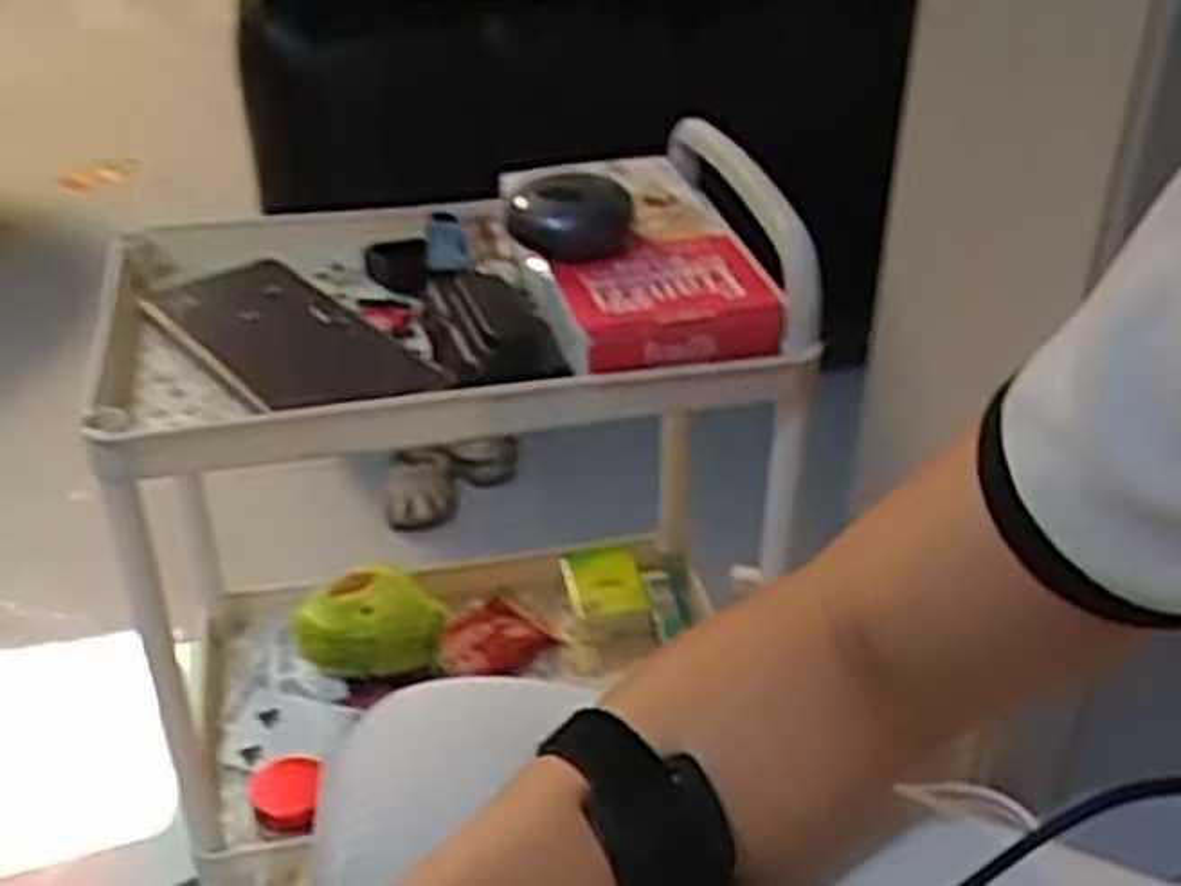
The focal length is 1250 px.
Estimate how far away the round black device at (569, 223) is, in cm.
60.0
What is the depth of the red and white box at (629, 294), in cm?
61.3
